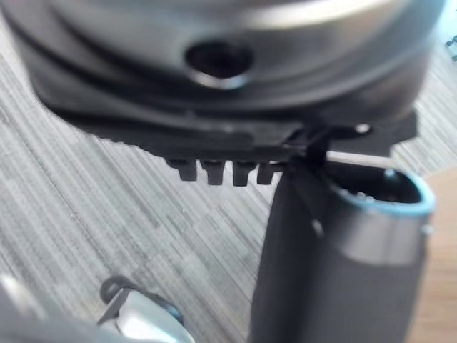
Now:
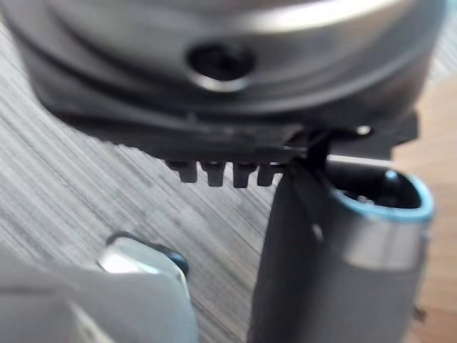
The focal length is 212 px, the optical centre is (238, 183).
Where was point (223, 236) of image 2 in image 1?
[225, 291]
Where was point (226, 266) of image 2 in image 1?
[223, 327]
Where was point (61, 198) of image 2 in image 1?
[66, 231]
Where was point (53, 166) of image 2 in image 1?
[65, 198]
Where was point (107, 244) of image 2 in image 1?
[102, 287]
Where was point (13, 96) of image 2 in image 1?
[42, 125]
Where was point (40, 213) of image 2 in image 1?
[41, 244]
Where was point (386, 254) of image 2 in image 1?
moved
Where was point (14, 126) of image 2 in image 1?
[37, 153]
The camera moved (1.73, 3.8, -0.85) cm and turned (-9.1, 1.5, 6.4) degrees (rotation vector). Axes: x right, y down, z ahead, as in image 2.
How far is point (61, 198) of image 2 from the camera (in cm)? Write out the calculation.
Match in image 1: (66, 231)
Lens distortion: small
Without the rotation = (66, 231) rotated by (9.1, -1.5, -6.4) degrees = (67, 216)
Parallax in y = 216 − 198 = 18 px
Pixels from centre = 216 − 183 = 33 px
Depth = (focal length × move down − pixels from centre × move ahead) ÷ parallax = (212 × 3.8 − 33 × (-0.85)) ÷ 18 = (805.6 − (-28.05)) ÷ 18 = 833.65 ÷ 18 = 46.3 cm
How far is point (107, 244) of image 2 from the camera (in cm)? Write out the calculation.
Match in image 1: (102, 287)
Lens distortion: small
Without the rotation = (102, 287) rotated by (9.1, -1.5, -6.4) degrees = (114, 263)
Parallax in y = 263 − 244 = 19 px
Pixels from centre = 263 − 183 = 80 px
Depth = (focal length × move down − pixels from centre × move ahead) ÷ parallax = (212 × 3.8 − 80 × (-0.85)) ÷ 19 = (805.6 − (-68)) ÷ 19 = 873.6 ÷ 19 = 46.0 cm
